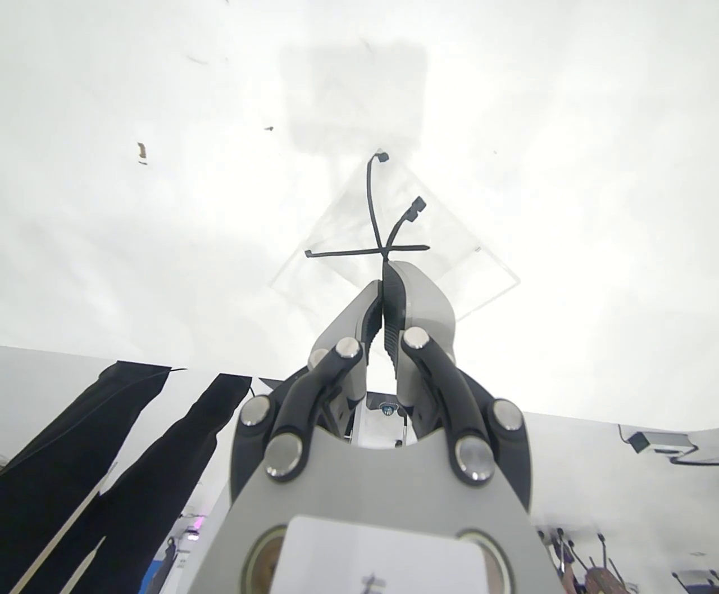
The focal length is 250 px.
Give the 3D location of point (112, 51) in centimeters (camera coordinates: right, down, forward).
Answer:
(-12.5, -10.5, 11.5)

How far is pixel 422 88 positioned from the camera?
0.380 ft

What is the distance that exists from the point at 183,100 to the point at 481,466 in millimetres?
190

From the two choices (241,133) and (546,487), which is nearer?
(241,133)

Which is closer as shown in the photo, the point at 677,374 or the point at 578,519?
the point at 677,374

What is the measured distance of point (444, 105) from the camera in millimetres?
119

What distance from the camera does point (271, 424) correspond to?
0.222 feet

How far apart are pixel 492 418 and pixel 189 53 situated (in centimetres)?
18.9

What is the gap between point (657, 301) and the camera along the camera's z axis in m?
0.17

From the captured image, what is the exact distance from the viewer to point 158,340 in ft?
0.77

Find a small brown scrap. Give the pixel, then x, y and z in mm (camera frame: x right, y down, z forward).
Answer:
[142,151], at (-133, -70, 140)

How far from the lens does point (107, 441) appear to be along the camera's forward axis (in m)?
0.58

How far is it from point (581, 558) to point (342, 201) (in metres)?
4.77

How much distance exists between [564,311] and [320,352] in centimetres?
18.5

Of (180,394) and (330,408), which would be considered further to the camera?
(180,394)

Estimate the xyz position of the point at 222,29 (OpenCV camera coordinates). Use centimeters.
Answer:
(-6.9, -10.8, 10.9)

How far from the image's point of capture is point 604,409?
250 mm

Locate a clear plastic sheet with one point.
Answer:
(466, 271)

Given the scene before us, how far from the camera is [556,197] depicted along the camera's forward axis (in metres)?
0.14
